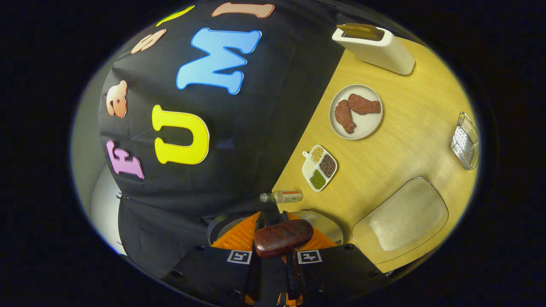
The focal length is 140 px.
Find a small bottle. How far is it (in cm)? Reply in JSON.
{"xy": [281, 196], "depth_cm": 55.9}
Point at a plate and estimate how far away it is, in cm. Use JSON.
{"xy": [368, 120], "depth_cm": 32.3}
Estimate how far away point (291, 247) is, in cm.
7.0
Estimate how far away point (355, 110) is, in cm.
35.5
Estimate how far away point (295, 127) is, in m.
0.640
